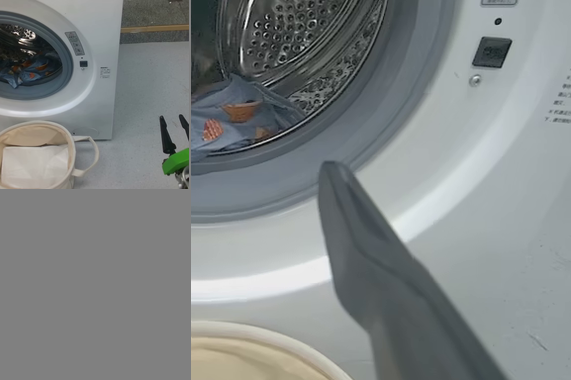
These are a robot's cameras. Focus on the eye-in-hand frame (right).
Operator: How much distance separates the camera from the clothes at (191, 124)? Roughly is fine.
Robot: 400 mm.
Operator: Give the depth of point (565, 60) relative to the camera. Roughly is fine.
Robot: 369 mm.
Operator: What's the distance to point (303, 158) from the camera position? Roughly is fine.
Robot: 402 mm.
